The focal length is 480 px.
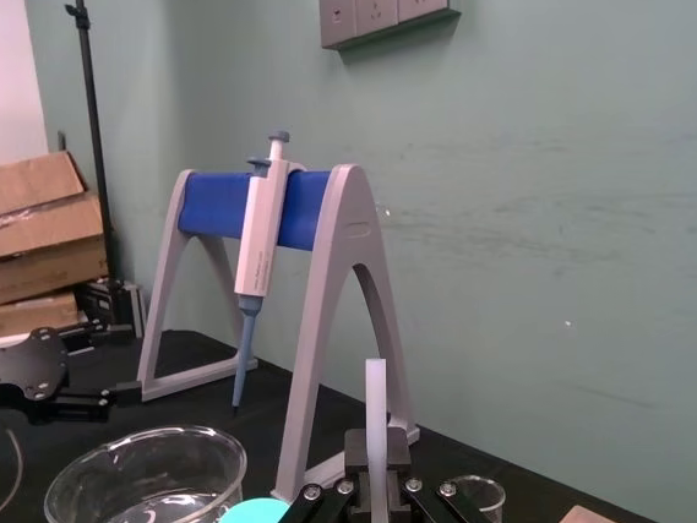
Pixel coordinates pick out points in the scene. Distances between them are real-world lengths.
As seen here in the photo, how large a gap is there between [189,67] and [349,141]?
596 millimetres

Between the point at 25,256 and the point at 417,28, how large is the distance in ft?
4.816

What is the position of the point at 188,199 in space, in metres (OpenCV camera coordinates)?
(-0.188, -0.073, 0.564)

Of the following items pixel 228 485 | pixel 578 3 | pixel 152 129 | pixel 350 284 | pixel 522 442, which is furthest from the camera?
pixel 152 129

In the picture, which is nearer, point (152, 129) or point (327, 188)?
point (327, 188)

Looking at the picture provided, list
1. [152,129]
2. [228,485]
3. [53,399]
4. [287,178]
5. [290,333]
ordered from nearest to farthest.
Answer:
[228,485] → [53,399] → [287,178] → [290,333] → [152,129]

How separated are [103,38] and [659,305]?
1711mm

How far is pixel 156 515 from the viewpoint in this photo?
269 millimetres

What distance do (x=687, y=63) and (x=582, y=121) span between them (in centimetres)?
11.6

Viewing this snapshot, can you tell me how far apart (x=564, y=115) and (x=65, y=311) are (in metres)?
1.581

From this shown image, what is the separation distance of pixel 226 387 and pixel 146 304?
1193 millimetres

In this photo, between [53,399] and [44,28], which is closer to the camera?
[53,399]

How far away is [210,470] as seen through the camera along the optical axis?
28.0 centimetres

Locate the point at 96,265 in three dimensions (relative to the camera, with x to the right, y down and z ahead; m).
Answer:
(-0.898, 0.013, 1.704)

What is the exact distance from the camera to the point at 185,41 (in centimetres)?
120.9

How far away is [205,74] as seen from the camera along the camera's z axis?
1.169 m

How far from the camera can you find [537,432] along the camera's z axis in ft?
2.299

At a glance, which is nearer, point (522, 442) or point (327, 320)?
point (327, 320)

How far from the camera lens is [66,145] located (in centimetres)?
204.6

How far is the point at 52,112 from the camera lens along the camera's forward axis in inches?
83.35

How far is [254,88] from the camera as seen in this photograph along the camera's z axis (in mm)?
1042

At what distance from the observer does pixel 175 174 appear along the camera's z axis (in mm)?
1355

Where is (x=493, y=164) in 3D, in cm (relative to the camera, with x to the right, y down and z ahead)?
(20.5, -13.8, 68.7)
